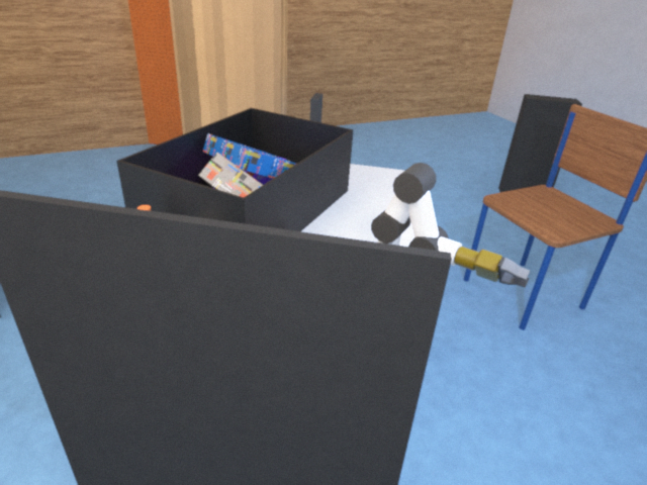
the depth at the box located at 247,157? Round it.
1.3 meters

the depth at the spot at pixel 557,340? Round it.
2.0 meters

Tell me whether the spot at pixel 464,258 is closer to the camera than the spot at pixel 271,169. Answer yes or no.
yes

